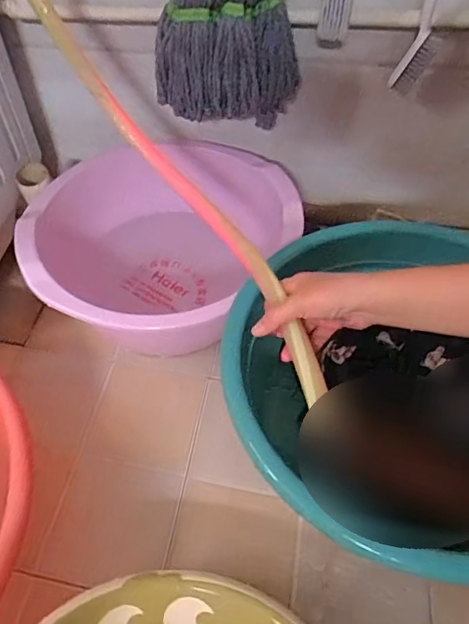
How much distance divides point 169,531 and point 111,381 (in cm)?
23.9

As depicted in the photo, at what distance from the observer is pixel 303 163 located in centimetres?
90.3

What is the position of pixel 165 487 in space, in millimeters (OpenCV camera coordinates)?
(-93, 234, 652)

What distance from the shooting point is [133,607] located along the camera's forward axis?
0.488m

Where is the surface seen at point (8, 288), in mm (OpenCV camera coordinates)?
(-381, -39, 809)

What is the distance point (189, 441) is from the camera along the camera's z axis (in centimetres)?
69.2

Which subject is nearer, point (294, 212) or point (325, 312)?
point (325, 312)

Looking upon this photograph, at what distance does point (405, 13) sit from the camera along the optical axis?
658mm

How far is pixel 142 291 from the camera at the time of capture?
2.650 ft

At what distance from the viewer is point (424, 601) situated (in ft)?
1.801

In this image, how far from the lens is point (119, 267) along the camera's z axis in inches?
31.98

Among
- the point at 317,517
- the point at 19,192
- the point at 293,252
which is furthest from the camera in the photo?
the point at 19,192

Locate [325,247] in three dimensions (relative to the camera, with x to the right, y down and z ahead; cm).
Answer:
(11.9, -8.7, 66.7)

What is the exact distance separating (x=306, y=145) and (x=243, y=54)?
0.270 metres

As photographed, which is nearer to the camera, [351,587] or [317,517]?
[317,517]

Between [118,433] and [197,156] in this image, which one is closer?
[118,433]

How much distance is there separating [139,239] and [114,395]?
10.99 inches

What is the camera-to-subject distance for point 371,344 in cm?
59.1

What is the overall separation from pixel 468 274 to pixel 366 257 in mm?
275

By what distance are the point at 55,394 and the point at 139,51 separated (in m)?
0.545

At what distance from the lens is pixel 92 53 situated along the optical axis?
0.765 metres

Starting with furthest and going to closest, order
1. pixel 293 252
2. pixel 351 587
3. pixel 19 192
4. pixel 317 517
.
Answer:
pixel 19 192 > pixel 293 252 > pixel 351 587 > pixel 317 517

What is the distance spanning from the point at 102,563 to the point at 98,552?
15 mm
